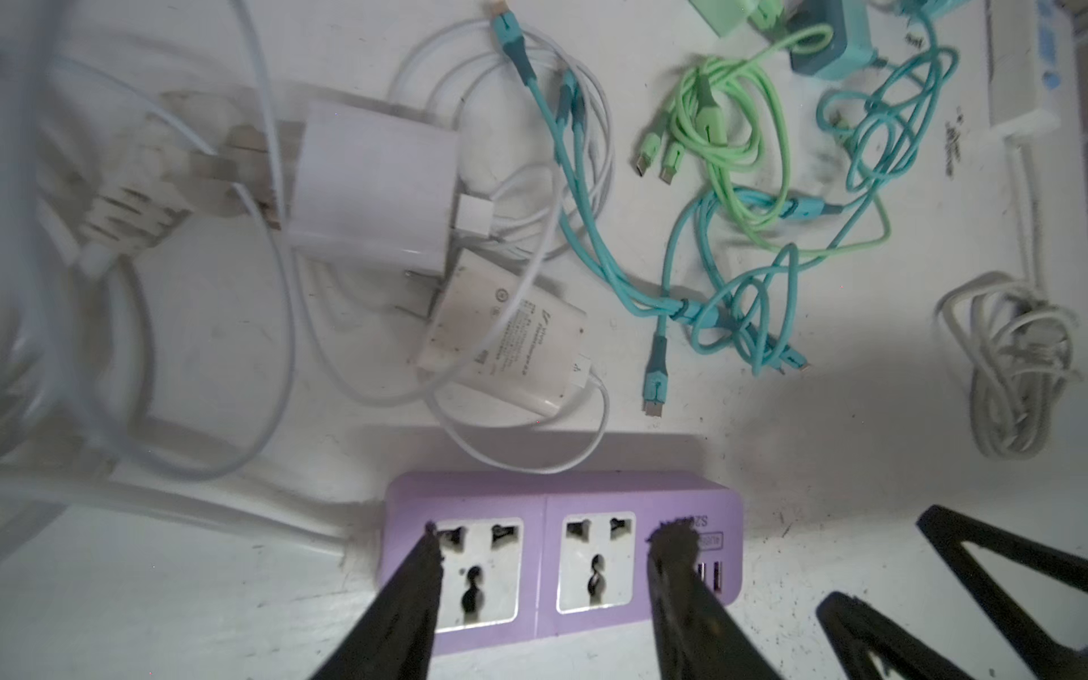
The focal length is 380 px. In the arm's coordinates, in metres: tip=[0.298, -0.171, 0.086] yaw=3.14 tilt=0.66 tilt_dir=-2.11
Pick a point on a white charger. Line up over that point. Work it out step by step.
White charger: at (506, 347)
Spot straight below the gripper: (489, 494)
Error right in the picture ≈ 0.007 m
Error up in the picture ≈ 0.050 m
Picture right, in the arm's axes = (cos(yaw), sin(yaw)) = (cos(3.14), sin(3.14)) = (-1.000, 0.002)
Picture up, in the arm's axes = (-sin(yaw), cos(yaw)) = (-0.002, -1.000)
Move = error right × picture right + error up × picture up = 0.007 × (-1.000, 0.002) + 0.050 × (-0.002, -1.000) = (-0.007, -0.050) m
New position = tip + move = (0.298, -0.171) + (-0.007, -0.050) = (0.291, -0.221) m
Length of the move = √((-0.007)² + (-0.050)²) = 0.050 m
Lined up before the move (within 0.02 m)? 0.050 ≥ 0.02, so no
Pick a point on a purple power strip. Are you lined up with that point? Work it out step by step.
Purple power strip: at (547, 492)
Spot straight below the gripper: (489, 494)
Error right in the picture ≈ 0.024 m
Error up in the picture ≈ -0.002 m
Picture right, in the arm's axes = (cos(yaw), sin(yaw)) = (cos(3.14), sin(3.14)) = (-1.000, 0.002)
Picture up, in the arm's axes = (-sin(yaw), cos(yaw)) = (-0.002, -1.000)
Move = error right × picture right + error up × picture up = 0.024 × (-1.000, 0.002) + (-0.002) × (-0.002, -1.000) = (-0.024, 0.002) m
New position = tip + move = (0.298, -0.171) + (-0.024, 0.002) = (0.274, -0.169) m
Length of the move = √((-0.024)² + 0.002²) = 0.024 m
Lined up (within 0.02 m)? 0.024 ≥ 0.02, so no
